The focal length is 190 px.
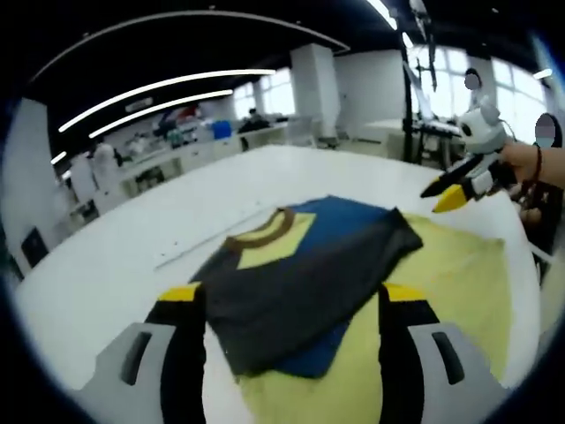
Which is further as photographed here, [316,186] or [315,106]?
[315,106]

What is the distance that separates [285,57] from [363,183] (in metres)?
5.502

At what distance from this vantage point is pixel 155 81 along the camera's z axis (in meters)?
3.020

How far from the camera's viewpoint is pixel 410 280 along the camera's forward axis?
17.6 cm

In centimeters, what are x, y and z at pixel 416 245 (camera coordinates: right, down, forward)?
(18.2, 5.4, 22.1)

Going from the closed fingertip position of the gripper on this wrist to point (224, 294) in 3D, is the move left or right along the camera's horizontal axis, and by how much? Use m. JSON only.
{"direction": "left", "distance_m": 0.074}

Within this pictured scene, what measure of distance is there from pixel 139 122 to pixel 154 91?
1.075m

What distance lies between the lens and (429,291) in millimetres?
154

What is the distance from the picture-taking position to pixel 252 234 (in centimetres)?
29.6

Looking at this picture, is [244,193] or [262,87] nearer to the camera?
[244,193]

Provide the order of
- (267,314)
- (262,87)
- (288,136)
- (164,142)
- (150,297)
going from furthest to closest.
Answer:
(262,87) > (164,142) > (288,136) > (150,297) > (267,314)

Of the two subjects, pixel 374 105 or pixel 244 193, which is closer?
pixel 244 193

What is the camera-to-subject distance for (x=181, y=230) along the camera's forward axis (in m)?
0.345

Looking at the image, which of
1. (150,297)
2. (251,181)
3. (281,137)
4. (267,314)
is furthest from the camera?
(281,137)

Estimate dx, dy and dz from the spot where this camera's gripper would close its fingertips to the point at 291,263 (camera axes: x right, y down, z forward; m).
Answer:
(0.005, 0.021, 0.107)

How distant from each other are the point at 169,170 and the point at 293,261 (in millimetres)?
4633

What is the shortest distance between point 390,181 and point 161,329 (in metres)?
0.502

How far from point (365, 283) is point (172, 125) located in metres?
6.326

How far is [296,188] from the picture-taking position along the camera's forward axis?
45.2 centimetres

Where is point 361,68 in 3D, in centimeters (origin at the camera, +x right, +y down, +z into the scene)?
(178.1, -344.2, 346.0)

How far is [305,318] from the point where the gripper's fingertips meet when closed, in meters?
0.071

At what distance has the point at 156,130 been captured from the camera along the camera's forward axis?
4317 mm

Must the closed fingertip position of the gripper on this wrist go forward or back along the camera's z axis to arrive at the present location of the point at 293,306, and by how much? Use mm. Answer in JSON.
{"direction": "forward", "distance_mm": 51}

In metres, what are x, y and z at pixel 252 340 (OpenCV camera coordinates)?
(-0.034, 0.124, 0.141)

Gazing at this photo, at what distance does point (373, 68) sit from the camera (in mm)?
3249

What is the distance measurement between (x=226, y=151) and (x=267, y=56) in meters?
4.002

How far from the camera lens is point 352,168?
1.770ft
